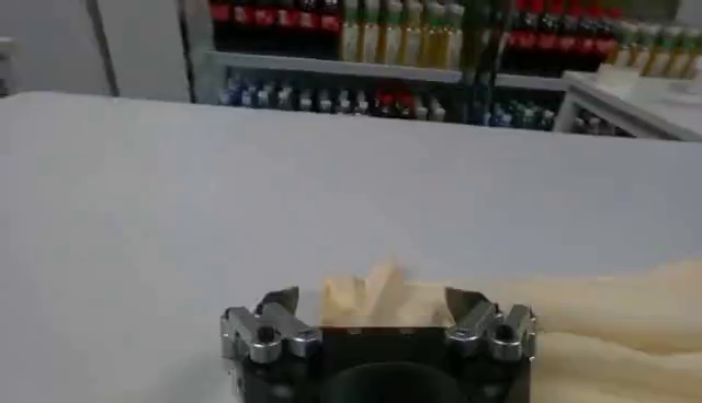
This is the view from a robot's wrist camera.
depth from camera for the point at (126,37)
(Unit: centimeters) -> 169.8 cm.
Please tell me the depth of the point at (187,48) as seen from the camera. (Unit: centimeters) -> 111.1 cm.
Is the point at (214,27) set back farther from the camera than the point at (652,297)? -> Yes.
As seen in the photo, which lies farther from the camera: the point at (616,46) or the point at (670,108)? -> The point at (616,46).
